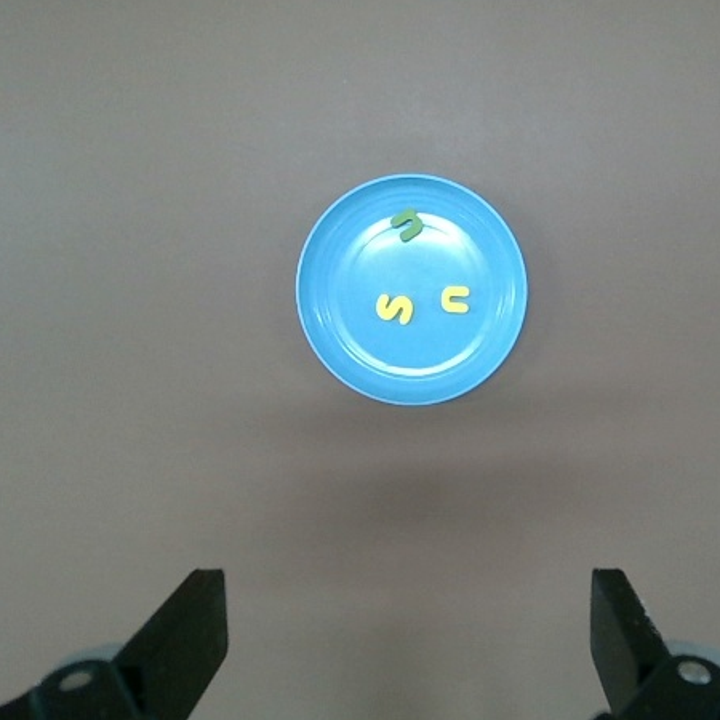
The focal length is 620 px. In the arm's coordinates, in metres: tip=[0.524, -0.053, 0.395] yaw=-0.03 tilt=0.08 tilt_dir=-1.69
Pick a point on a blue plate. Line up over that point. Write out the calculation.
Blue plate: at (410, 277)
Going straight down, the gripper lands at: (441, 342)
Offset right in the image ~ -0.027 m
Offset up in the image ~ 0.057 m
Image right, in the arm's axes = (cos(yaw), sin(yaw)) = (cos(-0.03), sin(-0.03)) = (1.000, -0.030)
Image up, in the arm's axes = (-sin(yaw), cos(yaw)) = (0.030, 1.000)
Move = offset right * image right + offset up * image up = -0.027 * (1.000, -0.030) + 0.057 * (0.030, 1.000) = (-0.025, 0.058) m
Goal = tip + move = (0.524, -0.053) + (-0.025, 0.058) = (0.499, 0.005) m
Distance to move = sqrt((-0.025)**2 + 0.058**2) = 0.063 m
Lined up before the move (within 0.02 m)? 0.063 >= 0.02, so no
